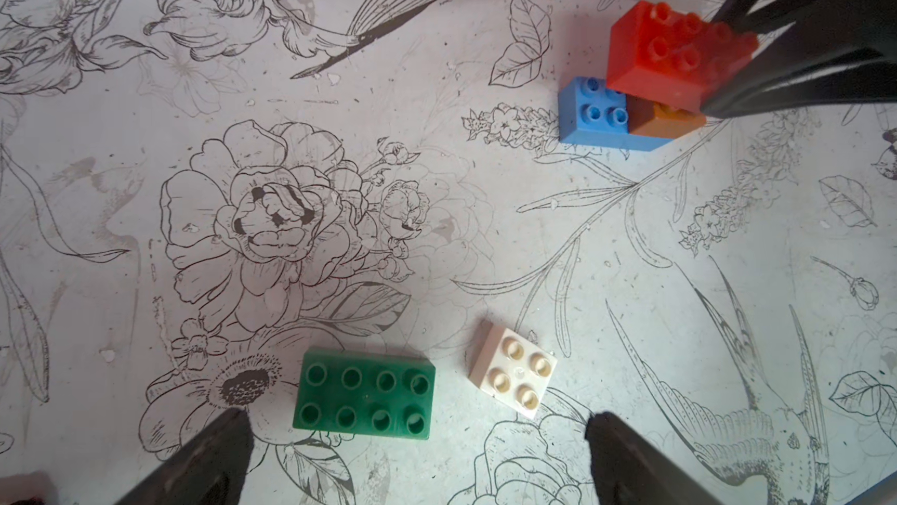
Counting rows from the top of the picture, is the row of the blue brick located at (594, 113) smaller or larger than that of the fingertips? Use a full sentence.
The row number is smaller for the blue brick located at (594, 113).
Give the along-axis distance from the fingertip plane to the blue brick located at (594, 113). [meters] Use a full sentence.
In the pointing direction, the distance still to close between the jaws and the blue brick located at (594, 113) is 0.148 meters.
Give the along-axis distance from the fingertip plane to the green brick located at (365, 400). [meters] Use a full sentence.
In the pointing direction, the distance still to close between the jaws and the green brick located at (365, 400) is 0.052 meters.
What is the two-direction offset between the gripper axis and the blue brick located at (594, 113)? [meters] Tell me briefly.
The gripper should go 0.100 meters right and 0.055 meters up.
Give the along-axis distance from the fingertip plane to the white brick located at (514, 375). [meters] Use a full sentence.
In the pointing direction, the distance still to close between the jaws and the white brick located at (514, 375) is 0.065 meters.
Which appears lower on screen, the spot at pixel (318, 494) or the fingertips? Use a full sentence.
In the image, the spot at pixel (318, 494) appears lower than the fingertips.
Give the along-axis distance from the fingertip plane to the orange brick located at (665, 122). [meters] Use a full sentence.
In the pointing direction, the distance still to close between the jaws and the orange brick located at (665, 122) is 0.134 meters.
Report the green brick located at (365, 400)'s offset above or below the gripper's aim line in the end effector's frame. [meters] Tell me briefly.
Go 0.052 meters down.
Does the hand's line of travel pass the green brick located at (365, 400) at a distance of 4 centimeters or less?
No.
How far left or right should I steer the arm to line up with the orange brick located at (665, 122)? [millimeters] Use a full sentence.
The side offset from the fingertips to the orange brick located at (665, 122) works out to 134 millimeters right.
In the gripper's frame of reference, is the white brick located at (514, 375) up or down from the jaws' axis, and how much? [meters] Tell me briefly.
Shift 0.052 meters down.
